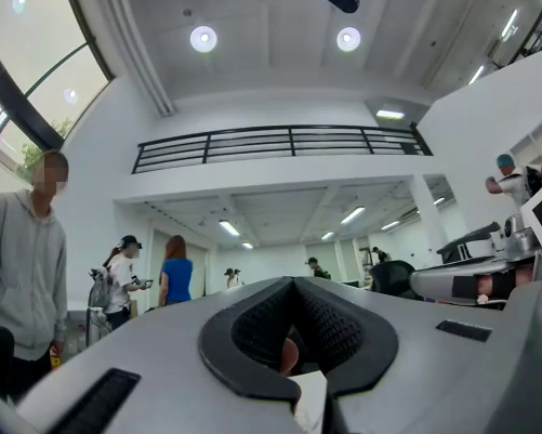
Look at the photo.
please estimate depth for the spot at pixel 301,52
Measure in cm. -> 283.7 centimeters
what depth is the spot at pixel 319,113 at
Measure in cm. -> 293.2 centimeters
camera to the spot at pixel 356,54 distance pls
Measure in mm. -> 2743 millimeters
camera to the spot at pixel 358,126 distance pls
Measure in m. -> 2.637 meters
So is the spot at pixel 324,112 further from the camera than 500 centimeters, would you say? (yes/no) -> no
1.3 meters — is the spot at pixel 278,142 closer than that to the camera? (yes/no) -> no
